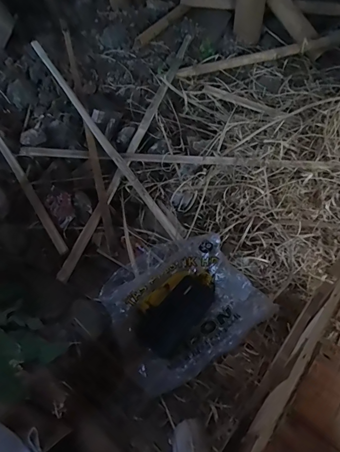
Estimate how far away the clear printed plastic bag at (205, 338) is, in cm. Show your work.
Edges: (134, 382), (261, 291)
Actual span ≈ 31.1 cm
Span in pixels = sqrt((261 - 134)^2 + (382 - 291)^2) = 156 px
Focal length ≈ 350 px
Distance = focal length * actual span / span in pixels = 350 * 31.1 / 156 = 69.8 cm
